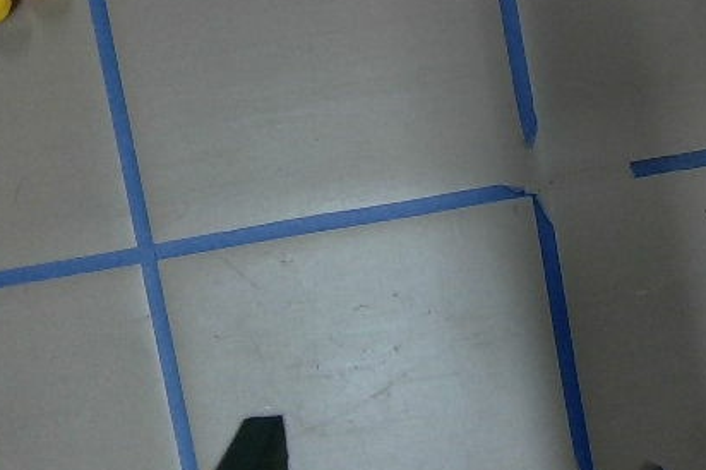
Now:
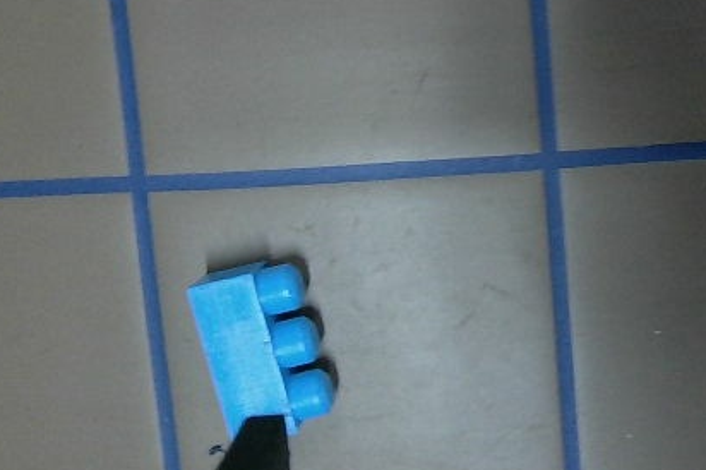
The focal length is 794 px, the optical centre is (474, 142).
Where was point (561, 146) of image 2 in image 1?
[155, 238]
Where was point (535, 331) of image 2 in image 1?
[155, 420]
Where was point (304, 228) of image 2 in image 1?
out of view
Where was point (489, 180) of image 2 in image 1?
[92, 278]
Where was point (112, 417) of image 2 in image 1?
out of view
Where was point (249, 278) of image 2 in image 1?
out of view
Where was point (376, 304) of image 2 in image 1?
[0, 408]
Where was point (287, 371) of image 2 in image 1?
out of view
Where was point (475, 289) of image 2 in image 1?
[92, 384]
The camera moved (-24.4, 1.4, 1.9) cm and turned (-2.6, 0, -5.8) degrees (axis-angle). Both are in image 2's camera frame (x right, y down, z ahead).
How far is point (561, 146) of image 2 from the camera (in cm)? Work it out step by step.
Match in image 1: (155, 238)
Lens distortion: small
With the camera's turn undone = (155, 238) rotated by (2.6, 0, 5.8) degrees = (150, 169)
Disparity in x = 150 − 561 = -411 px
Pixels from centre = 150 − 474 = -324 px
Depth = (focal length × move right − pixels from centre × move ahead) ÷ disparity = (794 × (-24.4) − (-324) × 1.9) ÷ (-411) = (-19373.6 − (-615.6)) ÷ (-411) = -18758 ÷ (-411) = 45.6 cm
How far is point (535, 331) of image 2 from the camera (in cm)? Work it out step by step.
Match in image 1: (155, 420)
Lens distortion: small
With the camera's turn undone = (155, 420) rotated by (2.6, 0, 5.8) degrees = (135, 347)
Disparity in x = 135 − 535 = -400 px
Pixels from centre = 135 − 474 = -339 px
Depth = (focal length × move right − pixels from centre × move ahead) ÷ disparity = (794 × (-24.4) − (-339) × 1.9) ÷ (-400) = (-19373.6 − (-644.1)) ÷ (-400) = -18729.5 ÷ (-400) = 46.8 cm
